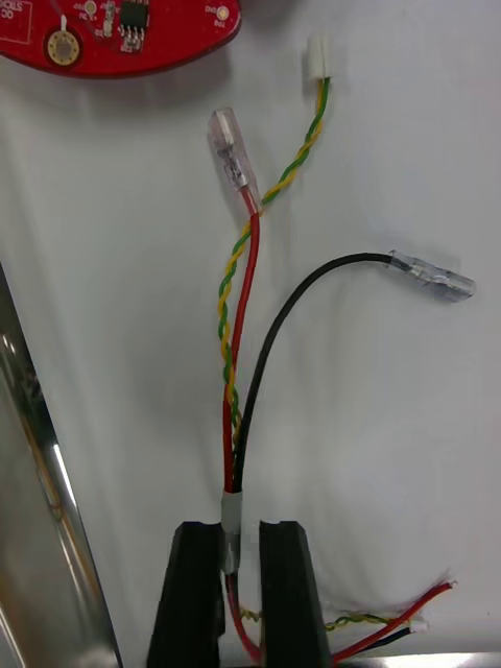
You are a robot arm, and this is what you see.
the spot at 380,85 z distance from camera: 3.6 in
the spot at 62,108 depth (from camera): 3.7 in
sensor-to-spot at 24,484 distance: 4.6 in
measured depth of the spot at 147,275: 4.2 in
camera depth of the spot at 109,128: 3.8 in
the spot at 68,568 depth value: 5.2 in
